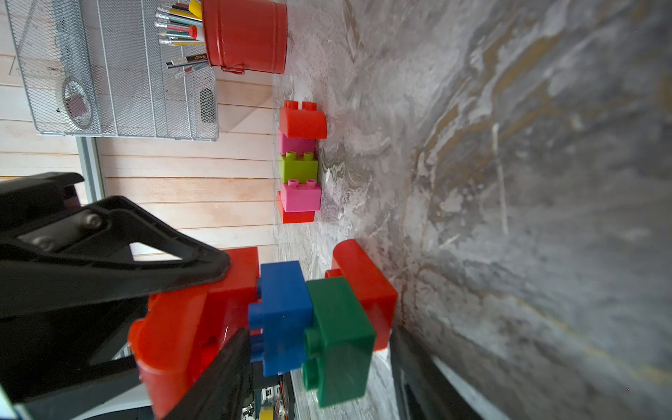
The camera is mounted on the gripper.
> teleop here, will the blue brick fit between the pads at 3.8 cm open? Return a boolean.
true
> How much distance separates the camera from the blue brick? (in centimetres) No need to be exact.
8 cm
